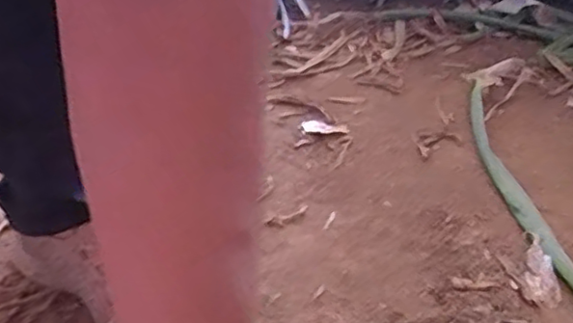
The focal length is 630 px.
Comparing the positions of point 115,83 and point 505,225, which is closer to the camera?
point 115,83

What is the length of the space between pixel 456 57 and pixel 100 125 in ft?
2.551

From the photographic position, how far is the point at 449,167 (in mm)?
699

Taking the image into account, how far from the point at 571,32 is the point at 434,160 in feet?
1.463

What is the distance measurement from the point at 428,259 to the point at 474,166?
0.166 m

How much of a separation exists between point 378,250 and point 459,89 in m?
0.334

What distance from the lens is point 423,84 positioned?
0.872 meters

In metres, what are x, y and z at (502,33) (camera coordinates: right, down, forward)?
(0.348, -0.207, 1.002)

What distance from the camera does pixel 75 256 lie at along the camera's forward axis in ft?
1.676

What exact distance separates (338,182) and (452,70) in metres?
0.301

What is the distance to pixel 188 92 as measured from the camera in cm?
22.8

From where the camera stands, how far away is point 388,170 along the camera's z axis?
71.3 cm

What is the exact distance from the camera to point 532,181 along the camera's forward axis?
0.684 m

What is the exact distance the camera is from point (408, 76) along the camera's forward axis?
2.922 feet

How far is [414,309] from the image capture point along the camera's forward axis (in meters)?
0.537

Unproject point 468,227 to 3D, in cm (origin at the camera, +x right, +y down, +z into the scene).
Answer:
(18.0, 6.5, 61.7)

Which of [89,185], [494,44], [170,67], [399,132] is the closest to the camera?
[170,67]

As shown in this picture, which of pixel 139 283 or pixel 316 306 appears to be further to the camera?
pixel 316 306

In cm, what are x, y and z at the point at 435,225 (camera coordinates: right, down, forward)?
(14.9, 6.4, 62.5)

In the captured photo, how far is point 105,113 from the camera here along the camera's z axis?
9.39 inches

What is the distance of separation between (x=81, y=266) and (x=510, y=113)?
1.878 ft

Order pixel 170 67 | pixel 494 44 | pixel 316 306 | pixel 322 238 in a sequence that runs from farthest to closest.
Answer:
1. pixel 494 44
2. pixel 322 238
3. pixel 316 306
4. pixel 170 67

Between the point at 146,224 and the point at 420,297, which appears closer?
the point at 146,224
